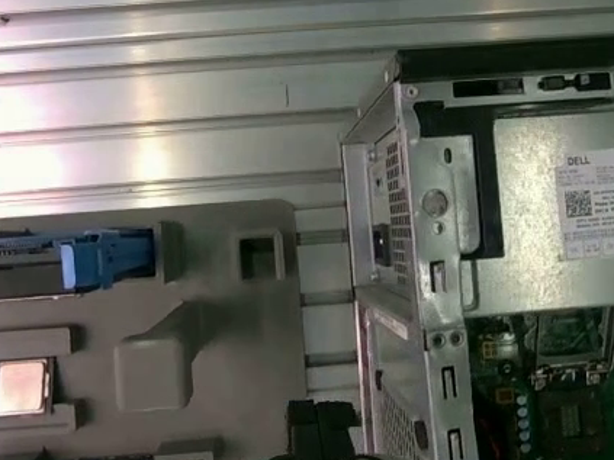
Operator: is the point at <311, 318> more distant from the lens than the point at <453, 183>
True or false?
Robot: True.
Operator: is the point at <23, 415> more distant from the lens than the point at <391, 324>
True or false?
Robot: True.
Operator: is the point at <324, 125> more distant from the lens than the point at <546, 174>
True or false?
Robot: True.
Operator: I'd like the distance from the camera to the point at <187, 87>. Reply in plain English.
Robot: Depth: 37.6 cm.
Operator: What's the spatial distance between the point at <187, 87> and the point at <23, 415>? Reply in plain English.
Robot: The distance is about 23.1 cm.
